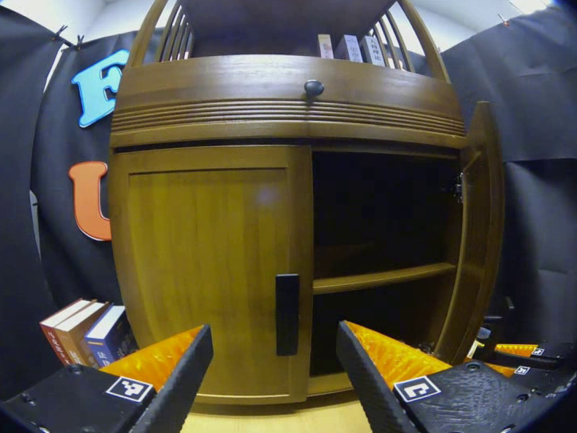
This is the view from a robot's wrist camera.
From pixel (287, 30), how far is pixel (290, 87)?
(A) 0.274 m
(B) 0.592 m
B

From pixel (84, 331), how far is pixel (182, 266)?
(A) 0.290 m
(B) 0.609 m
A

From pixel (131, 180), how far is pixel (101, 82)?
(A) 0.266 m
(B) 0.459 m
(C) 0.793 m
C

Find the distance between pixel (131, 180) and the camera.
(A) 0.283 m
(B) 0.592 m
A

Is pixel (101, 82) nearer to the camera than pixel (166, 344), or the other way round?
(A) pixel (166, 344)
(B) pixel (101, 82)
A

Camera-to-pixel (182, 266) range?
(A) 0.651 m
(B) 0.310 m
B

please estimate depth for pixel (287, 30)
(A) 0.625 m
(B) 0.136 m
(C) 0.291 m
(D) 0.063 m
A

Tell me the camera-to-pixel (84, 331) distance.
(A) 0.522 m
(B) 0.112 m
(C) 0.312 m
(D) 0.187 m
C

